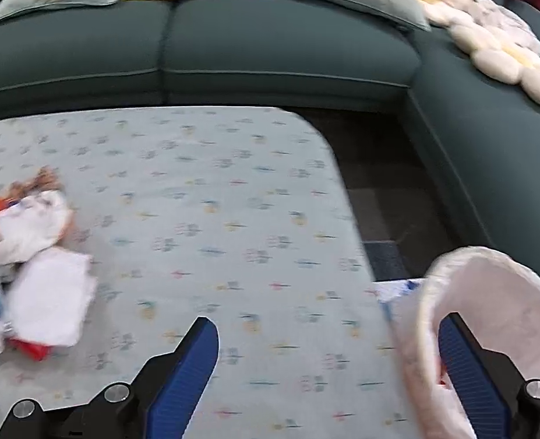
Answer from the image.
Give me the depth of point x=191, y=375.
Looks like 0.099 m.

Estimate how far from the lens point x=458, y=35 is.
Point x=458, y=35 sits about 0.909 m away.

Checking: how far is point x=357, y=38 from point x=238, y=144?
0.623 m

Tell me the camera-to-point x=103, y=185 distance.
It's about 0.398 m away.

